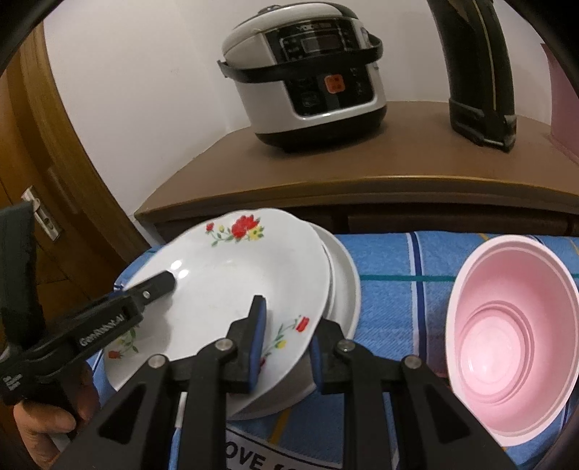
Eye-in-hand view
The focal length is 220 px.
the rice cooker at (x=308, y=72) depth value - 18.2 centimetres
point-to-point distance the rice cooker at (x=308, y=72)–point (x=176, y=239) - 22.4 centimetres
farther from camera (point (x=113, y=312) vs point (x=206, y=135)) - point (x=206, y=135)
measured distance point (x=391, y=319) to point (x=206, y=135) - 60.5 centimetres
depth to point (x=176, y=239) - 20.3 centimetres
camera-to-point (x=194, y=187) distance - 32.0 centimetres
measured depth of point (x=391, y=319) - 13.4 centimetres
distance camera to point (x=322, y=281) - 11.1 centimetres
